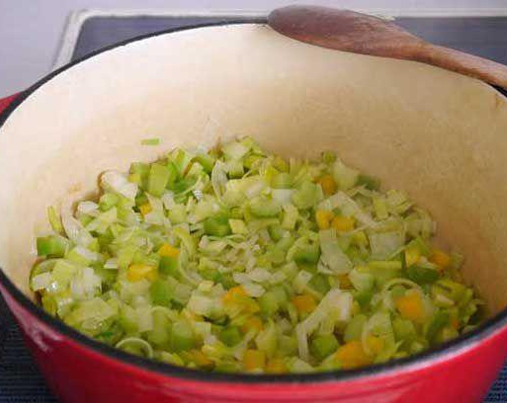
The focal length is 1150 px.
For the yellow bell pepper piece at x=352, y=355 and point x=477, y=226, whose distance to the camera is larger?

Point x=477, y=226.

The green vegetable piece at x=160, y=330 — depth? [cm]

Approximately 48.4 centimeters.

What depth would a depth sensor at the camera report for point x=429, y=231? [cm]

Approximately 55.5 centimeters.

